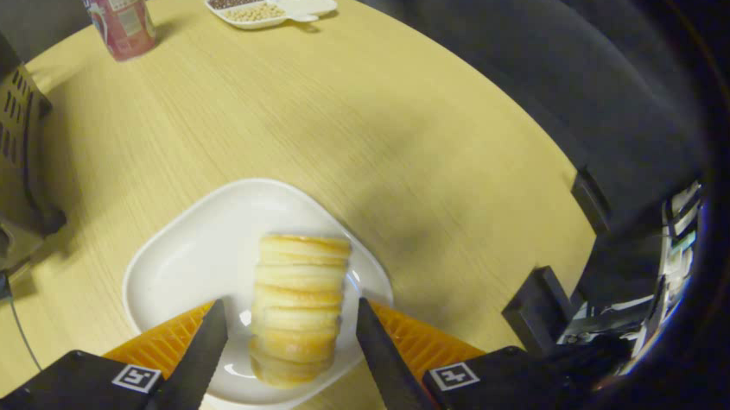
Is the white plate at (189, 258) or point (74, 91) the nearer one?
white plate at (189, 258)
i need the depth for the ridged bread roll at (297, 306)
In centimeters, please.
13.3
What is the depth value of point (161, 55) in centimeters?
20.6
